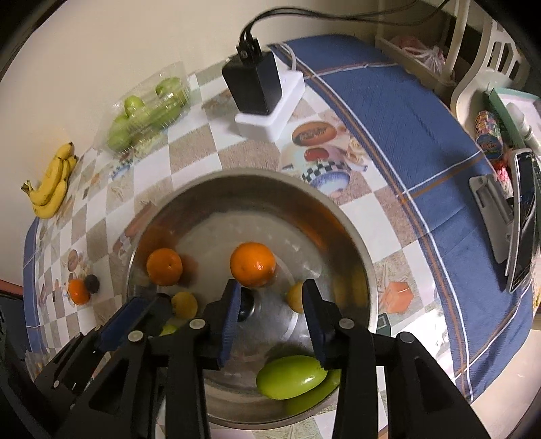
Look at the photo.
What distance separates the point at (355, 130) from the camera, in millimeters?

Estimated at 206 mm.

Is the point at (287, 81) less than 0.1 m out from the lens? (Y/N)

N.

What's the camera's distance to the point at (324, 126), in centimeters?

The depth is 21.5 cm.

